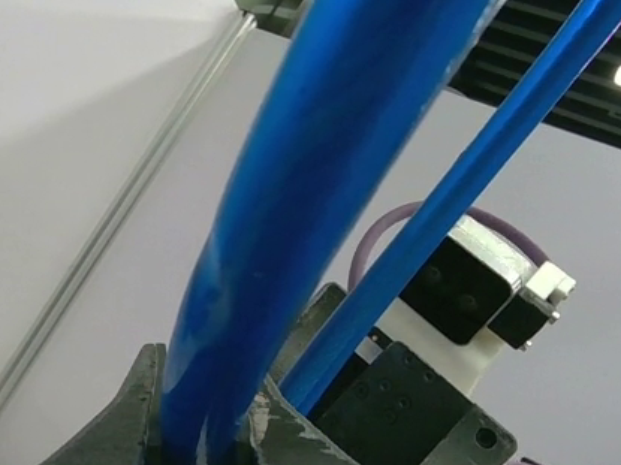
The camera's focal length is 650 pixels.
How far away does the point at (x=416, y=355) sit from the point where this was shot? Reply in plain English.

The point at (x=416, y=355) appears at a camera distance of 28.5 centimeters.

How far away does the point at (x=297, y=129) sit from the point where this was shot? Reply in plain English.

The point at (x=297, y=129) appears at a camera distance of 6.7 centimeters.

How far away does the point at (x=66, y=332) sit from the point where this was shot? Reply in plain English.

The point at (x=66, y=332) appears at a camera distance of 105.9 centimeters.

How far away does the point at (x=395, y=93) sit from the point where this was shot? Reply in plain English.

The point at (x=395, y=93) appears at a camera distance of 6.4 centimeters.

